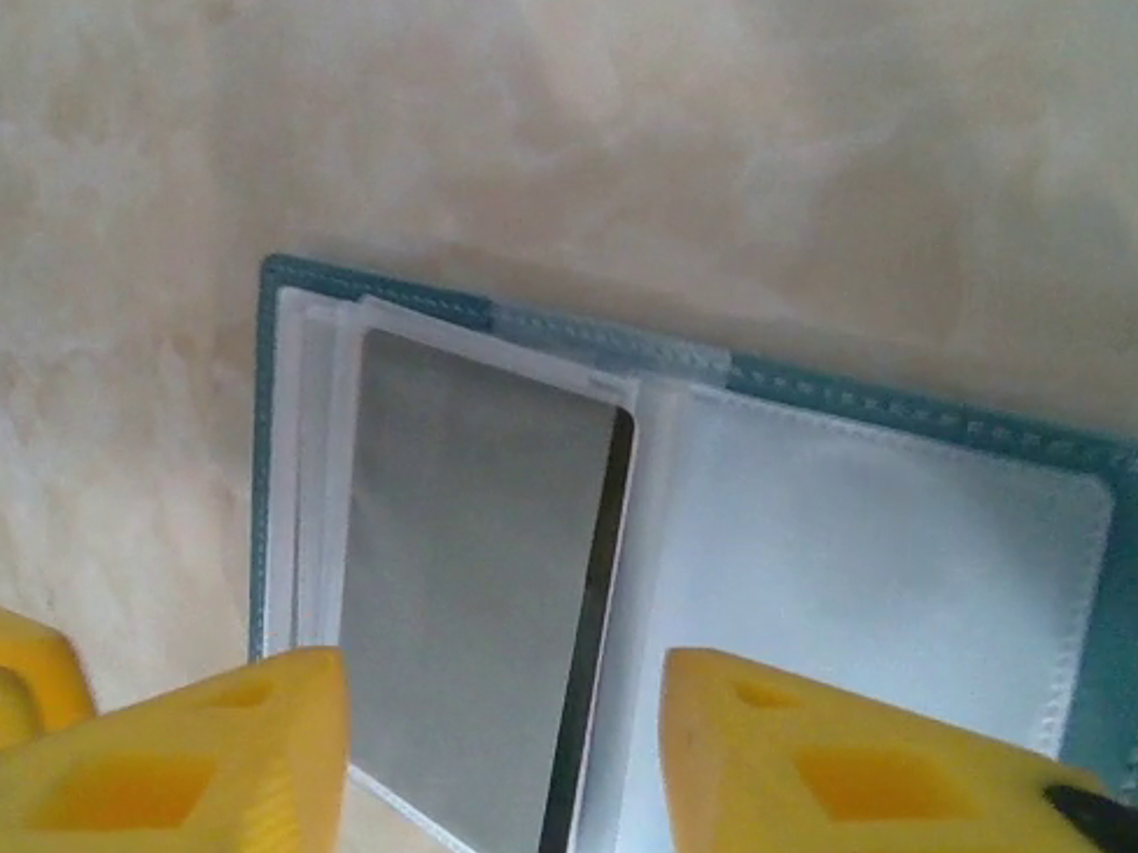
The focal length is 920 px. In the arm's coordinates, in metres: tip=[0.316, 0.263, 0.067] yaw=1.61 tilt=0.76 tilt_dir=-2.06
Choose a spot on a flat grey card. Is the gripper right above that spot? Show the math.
Flat grey card: at (467, 595)
Where the gripper would land: (715, 571)
Offset right in the image: about -0.046 m
Offset up in the image: about -0.013 m
Image right, in the arm's axes = (cos(yaw), sin(yaw)) = (cos(1.61), sin(1.61)) = (-0.039, 0.999)
Image up, in the arm's axes = (-sin(yaw), cos(yaw)) = (-0.999, -0.039)
Move = offset right * image right + offset up * image up = -0.046 * (-0.039, 0.999) + (-0.013) * (-0.999, -0.039) = (0.015, -0.045) m
Goal = tip + move = (0.316, 0.263) + (0.015, -0.045) = (0.331, 0.218) m
Length of the move = sqrt(0.015^2 + (-0.045)^2) = 0.047 m
Lined up (within 0.02 m)? 0.047 >= 0.02, so no
